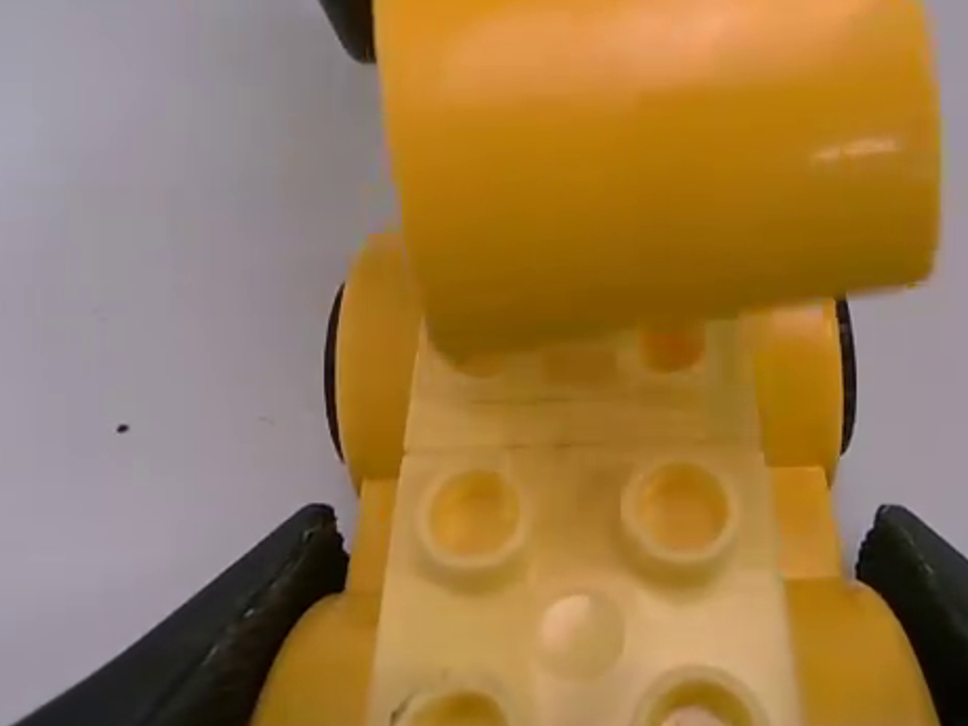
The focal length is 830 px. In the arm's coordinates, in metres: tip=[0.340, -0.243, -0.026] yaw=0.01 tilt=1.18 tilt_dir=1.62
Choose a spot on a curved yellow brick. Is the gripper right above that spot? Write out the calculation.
Curved yellow brick: pixel (655, 125)
Going straight down, the gripper lands at: (592, 556)
Error right in the image ≈ 0.009 m
Error up in the image ≈ 0.004 m
Image right, in the arm's axes = (cos(yaw), sin(yaw)) = (cos(0.01), sin(0.01)) = (1.000, 0.010)
Image up, in the arm's axes = (-sin(yaw), cos(yaw)) = (-0.010, 1.000)
Move = error right · image right + error up · image up = 0.009 · (1.000, 0.010) + 0.004 · (-0.010, 1.000) = (0.009, 0.004) m
Goal = tip + move = (0.340, -0.243) + (0.009, 0.004) = (0.349, -0.239) m
Distance to move = √(0.009² + 0.004²) = 0.010 m
Lined up (within 0.02 m)? 0.010 < 0.02, so yes
